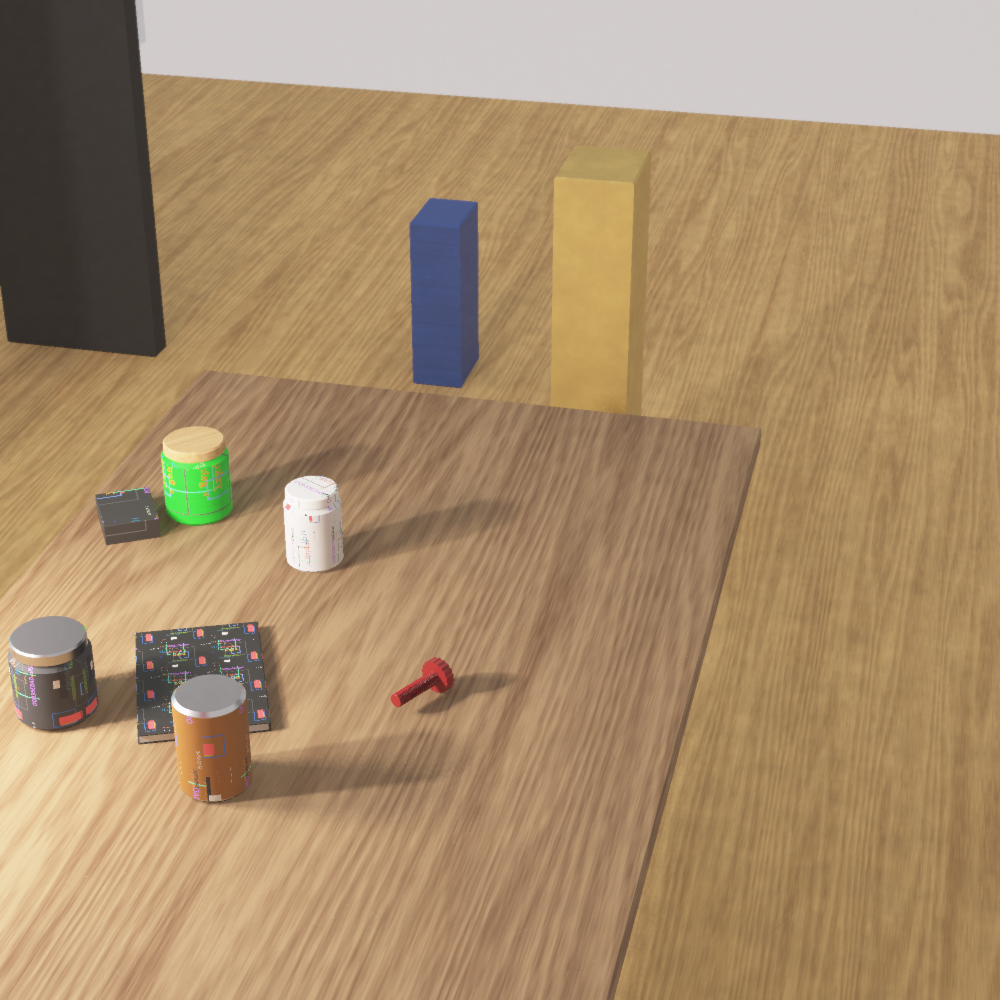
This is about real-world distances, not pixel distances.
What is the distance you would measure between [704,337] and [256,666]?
9.324ft

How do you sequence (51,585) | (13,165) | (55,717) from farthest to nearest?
(13,165), (51,585), (55,717)

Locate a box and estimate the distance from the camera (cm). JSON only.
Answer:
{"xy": [127, 516], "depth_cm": 239.1}

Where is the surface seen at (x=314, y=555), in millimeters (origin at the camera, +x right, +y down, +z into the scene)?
(-223, 67, 2306)

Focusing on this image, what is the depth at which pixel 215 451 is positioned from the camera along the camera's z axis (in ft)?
7.836

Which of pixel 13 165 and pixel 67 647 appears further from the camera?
pixel 13 165

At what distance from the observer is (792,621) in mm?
3629

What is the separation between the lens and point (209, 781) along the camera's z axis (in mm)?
1912

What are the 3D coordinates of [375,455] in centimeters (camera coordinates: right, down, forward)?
(-16.8, -6.0, 259.7)

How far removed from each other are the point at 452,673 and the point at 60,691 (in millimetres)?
416

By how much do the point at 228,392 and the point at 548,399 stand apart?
1.783 metres

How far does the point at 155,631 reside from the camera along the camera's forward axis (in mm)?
2188

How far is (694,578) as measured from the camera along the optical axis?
2.314 meters

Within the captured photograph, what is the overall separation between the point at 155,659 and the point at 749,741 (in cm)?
143.0

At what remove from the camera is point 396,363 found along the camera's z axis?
15.271ft

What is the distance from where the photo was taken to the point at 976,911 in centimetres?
290.8

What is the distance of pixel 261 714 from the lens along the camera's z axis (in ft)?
6.708

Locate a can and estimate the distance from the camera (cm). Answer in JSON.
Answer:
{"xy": [212, 738], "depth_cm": 188.8}

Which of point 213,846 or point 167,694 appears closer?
point 213,846
